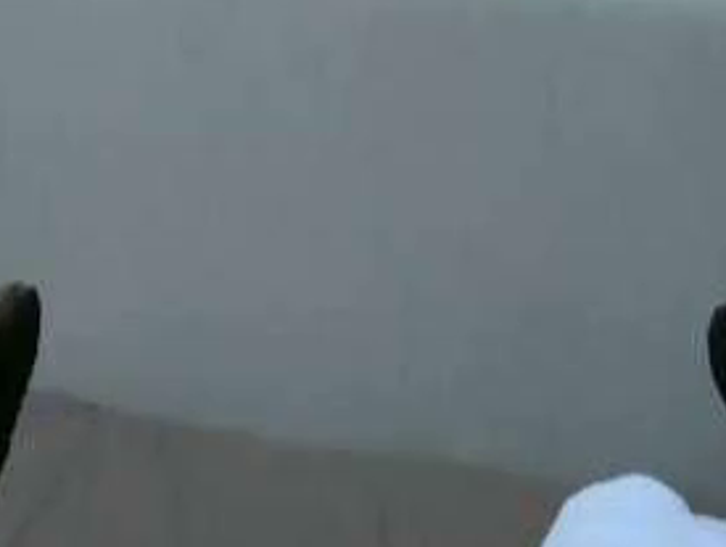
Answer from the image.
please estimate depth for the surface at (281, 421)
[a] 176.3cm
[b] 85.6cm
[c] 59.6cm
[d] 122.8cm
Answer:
b
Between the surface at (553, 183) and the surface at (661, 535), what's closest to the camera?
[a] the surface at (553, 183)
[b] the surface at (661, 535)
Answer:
b
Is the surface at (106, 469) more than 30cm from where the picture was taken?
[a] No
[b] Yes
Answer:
b
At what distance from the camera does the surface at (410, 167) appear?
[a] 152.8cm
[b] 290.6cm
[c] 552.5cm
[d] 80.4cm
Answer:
d
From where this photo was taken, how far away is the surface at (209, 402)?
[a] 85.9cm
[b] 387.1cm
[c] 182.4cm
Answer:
a
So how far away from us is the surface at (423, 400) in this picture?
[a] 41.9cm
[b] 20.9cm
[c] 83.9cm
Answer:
c
